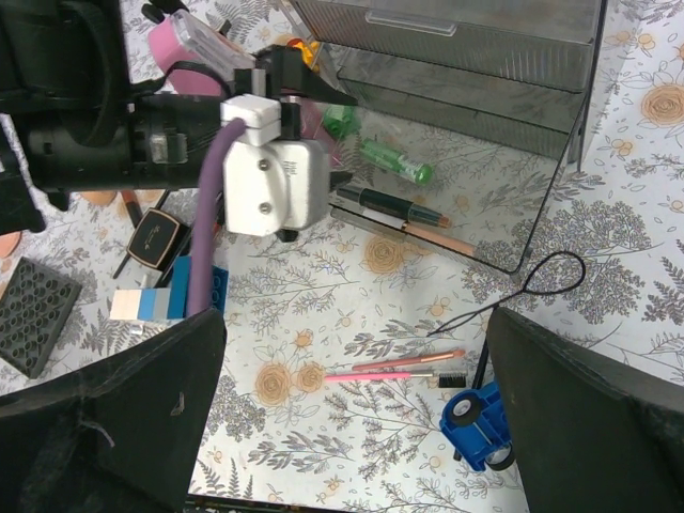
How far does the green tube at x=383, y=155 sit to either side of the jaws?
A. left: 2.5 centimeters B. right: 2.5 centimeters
B.
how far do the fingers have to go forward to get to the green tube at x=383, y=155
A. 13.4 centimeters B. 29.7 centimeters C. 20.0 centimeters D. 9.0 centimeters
B.
